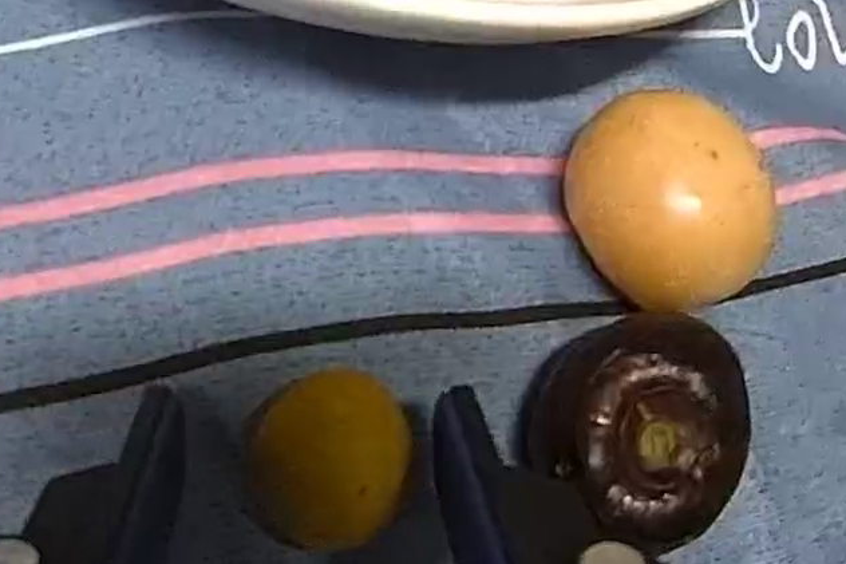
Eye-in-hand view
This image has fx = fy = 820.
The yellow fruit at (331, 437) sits 0.12 m from the camera.
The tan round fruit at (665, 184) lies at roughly 0.14 m from the camera.
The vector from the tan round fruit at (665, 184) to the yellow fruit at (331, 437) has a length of 0.08 m.
